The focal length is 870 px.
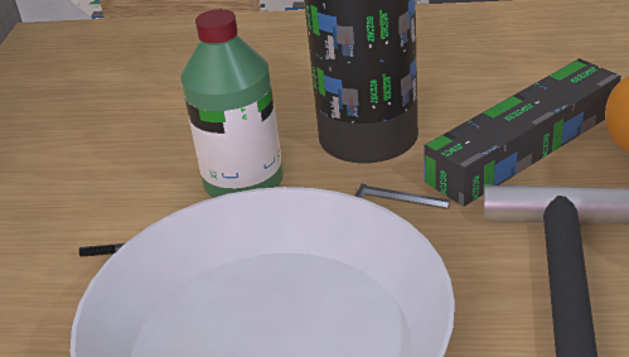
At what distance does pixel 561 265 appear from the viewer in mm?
582

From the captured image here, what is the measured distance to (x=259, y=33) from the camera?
3.099ft

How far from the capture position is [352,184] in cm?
71.4

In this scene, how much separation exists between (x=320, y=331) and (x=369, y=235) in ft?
0.263

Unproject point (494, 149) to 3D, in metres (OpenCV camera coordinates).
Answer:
(0.138, -0.022, 0.670)

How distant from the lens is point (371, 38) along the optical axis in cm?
66.6

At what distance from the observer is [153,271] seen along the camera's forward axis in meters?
0.617

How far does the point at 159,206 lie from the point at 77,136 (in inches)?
5.79

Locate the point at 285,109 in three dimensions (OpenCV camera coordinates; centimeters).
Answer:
(-2.7, -6.5, 81.6)

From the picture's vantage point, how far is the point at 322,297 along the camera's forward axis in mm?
607

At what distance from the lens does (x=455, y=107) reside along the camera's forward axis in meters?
0.792

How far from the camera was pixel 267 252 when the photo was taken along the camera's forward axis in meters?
0.648

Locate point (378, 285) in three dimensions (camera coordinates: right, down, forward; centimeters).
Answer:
(4.5, 7.5, 61.1)

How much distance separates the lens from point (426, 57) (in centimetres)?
87.0
